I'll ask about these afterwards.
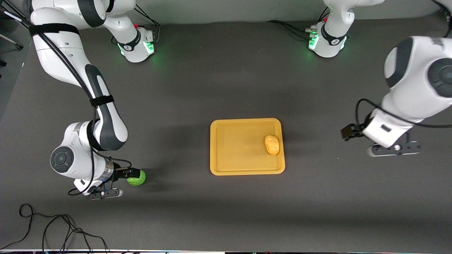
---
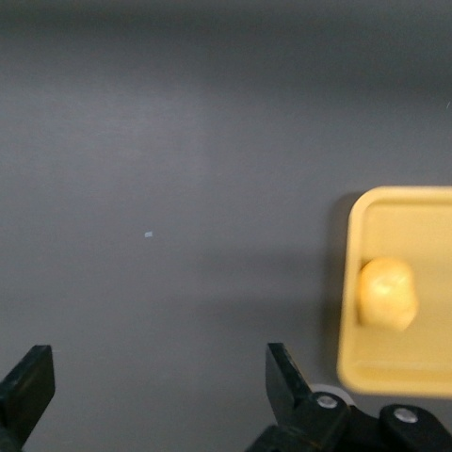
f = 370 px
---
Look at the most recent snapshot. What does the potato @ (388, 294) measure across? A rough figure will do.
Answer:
3in
